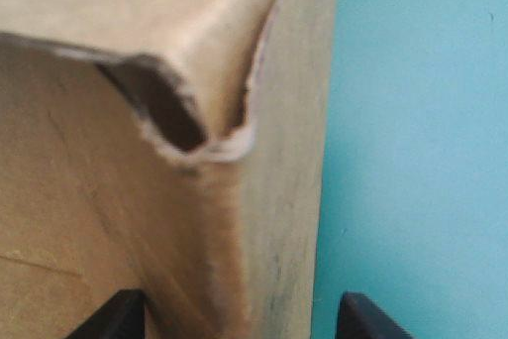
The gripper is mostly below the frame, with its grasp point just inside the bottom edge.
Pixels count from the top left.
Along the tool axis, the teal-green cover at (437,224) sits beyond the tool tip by 11 cm.
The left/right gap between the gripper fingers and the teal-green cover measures 9 cm right.
